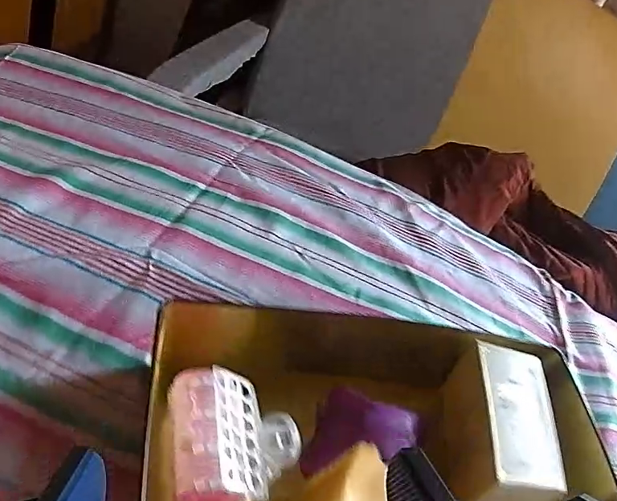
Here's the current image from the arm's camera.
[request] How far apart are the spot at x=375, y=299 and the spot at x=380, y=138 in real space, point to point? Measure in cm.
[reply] About 67.9 centimetres.
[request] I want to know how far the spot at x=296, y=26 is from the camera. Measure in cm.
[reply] About 92.5 centimetres.
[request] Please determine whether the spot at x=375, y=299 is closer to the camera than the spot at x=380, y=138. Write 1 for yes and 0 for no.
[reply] 1
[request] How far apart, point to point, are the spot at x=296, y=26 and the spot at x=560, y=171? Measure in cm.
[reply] About 61.0 centimetres.
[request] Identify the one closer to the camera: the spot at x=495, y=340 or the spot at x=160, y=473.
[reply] The spot at x=160, y=473.
